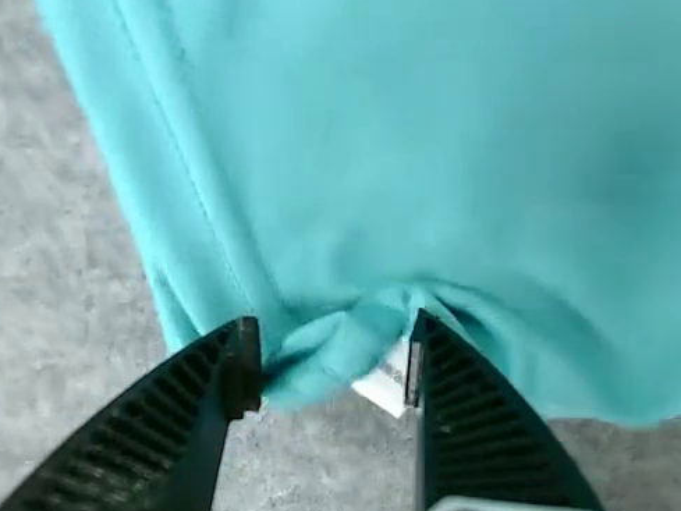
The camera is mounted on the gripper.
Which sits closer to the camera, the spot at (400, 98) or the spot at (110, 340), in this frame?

The spot at (400, 98).

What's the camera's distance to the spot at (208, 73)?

11.6 centimeters.

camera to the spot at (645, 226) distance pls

13.4 centimeters.

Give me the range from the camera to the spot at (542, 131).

12.5 centimeters.

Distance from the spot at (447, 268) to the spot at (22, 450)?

12.2 centimeters.

